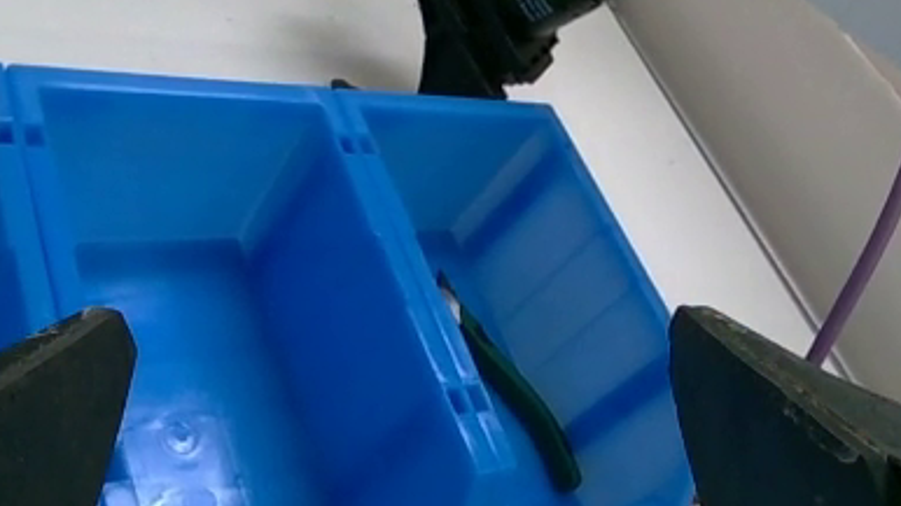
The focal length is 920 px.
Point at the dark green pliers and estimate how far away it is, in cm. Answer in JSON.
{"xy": [503, 376], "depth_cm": 52.9}
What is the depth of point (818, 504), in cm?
9.4
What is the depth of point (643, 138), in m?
0.801
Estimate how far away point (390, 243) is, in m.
0.406
